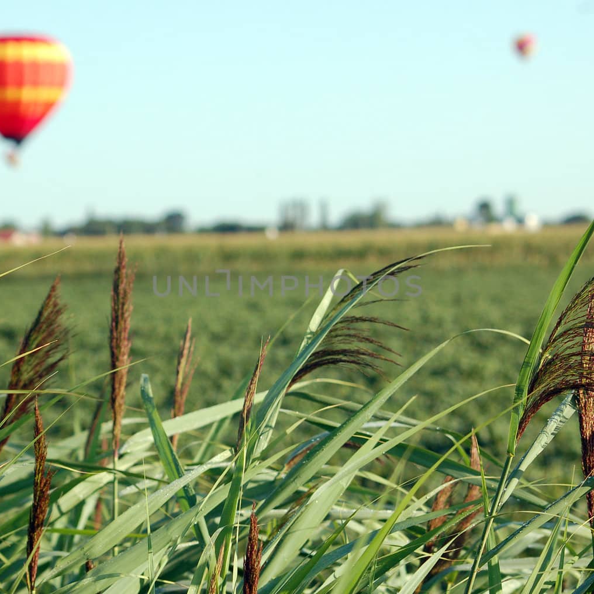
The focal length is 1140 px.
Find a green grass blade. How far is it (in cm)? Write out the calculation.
Location: (163, 444)
Opposite edges: (140, 379), (188, 508)
Span in pixels = sqrt((188 - 140)^2 + (508 - 379)^2) = 138 px
Physical span: about 14.0 cm
Distance from the camera = focal length * physical span / span in pixels = 1140 * 14.0 / 138 = 115.7 cm
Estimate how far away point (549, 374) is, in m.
1.106
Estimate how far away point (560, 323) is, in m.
1.108
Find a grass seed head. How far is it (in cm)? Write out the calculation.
Location: (119, 339)
Opposite edges: (115, 460), (121, 236)
Span in pixels = sqrt((121 - 115)^2 + (460 - 236)^2) = 224 px
Physical span: about 23.0 cm
Distance from the camera = focal length * physical span / span in pixels = 1140 * 23.0 / 224 = 117.1 cm
